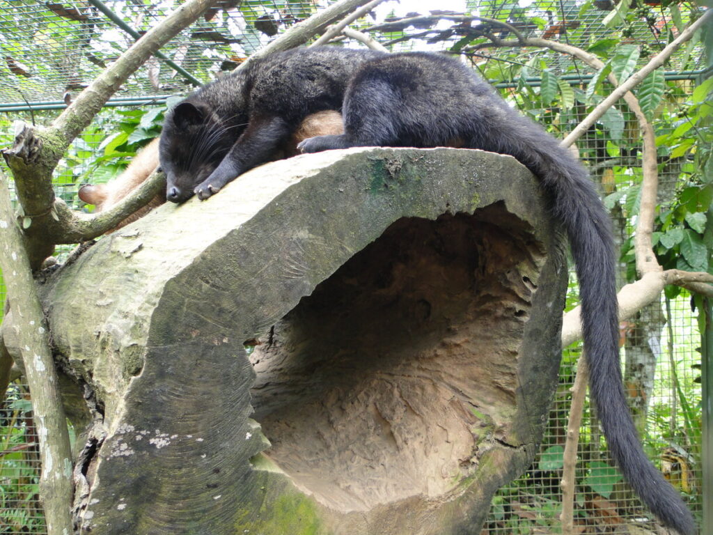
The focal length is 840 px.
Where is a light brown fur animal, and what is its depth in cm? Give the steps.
Location: (151, 164)
Opposite edges: (83, 200), (339, 120)
Apparent size = √((339 - 83)² + (200 - 120)²) = 268 px
True size ≈ 41.0 cm
Distance from the camera = focal length · true size / apparent size = 840 · 41.0 / 268 = 128.5 cm
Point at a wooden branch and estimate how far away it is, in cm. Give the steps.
Location: (445, 18)
Opposite edges: (367, 28), (521, 33)
Apparent size = √((521 - 367)² + (33 - 28)²) = 154 px
True size ≈ 28.4 cm
Distance from the camera = focal length · true size / apparent size = 840 · 28.4 / 154 = 154.9 cm
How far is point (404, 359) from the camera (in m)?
1.113
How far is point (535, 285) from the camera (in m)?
1.010
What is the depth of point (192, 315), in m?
0.805
